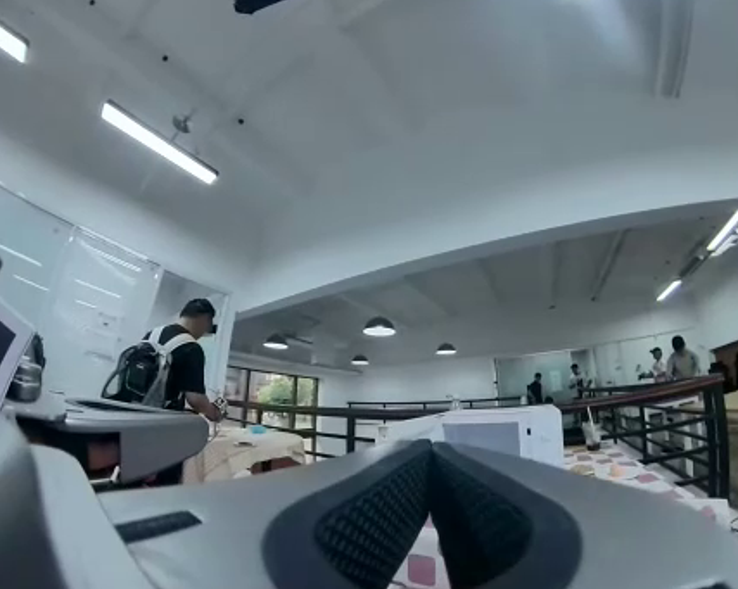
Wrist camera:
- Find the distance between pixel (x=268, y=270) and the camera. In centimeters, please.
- Approx. 327.4 cm.
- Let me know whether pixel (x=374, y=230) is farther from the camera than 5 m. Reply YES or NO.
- NO.
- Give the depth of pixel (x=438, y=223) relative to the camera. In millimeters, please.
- Approx. 1957 mm.
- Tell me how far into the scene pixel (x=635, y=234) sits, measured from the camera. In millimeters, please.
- Approx. 2000 mm.
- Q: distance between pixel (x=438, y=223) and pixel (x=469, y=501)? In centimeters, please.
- Approx. 204.9 cm.
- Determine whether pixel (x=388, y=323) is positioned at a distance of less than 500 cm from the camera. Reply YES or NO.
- YES.
